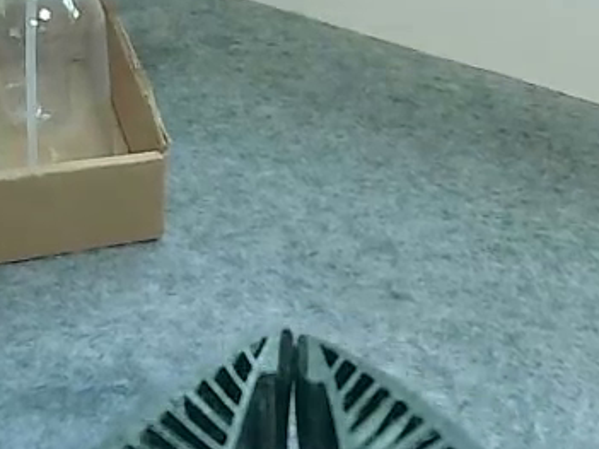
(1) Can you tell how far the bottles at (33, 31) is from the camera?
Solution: 0.259 meters
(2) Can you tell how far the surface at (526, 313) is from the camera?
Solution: 0.296 meters
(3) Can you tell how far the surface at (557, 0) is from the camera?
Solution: 0.413 meters
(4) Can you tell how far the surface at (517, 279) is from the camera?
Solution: 0.311 meters
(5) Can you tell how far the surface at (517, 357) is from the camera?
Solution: 0.278 meters
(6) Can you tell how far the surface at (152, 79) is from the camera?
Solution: 0.402 meters
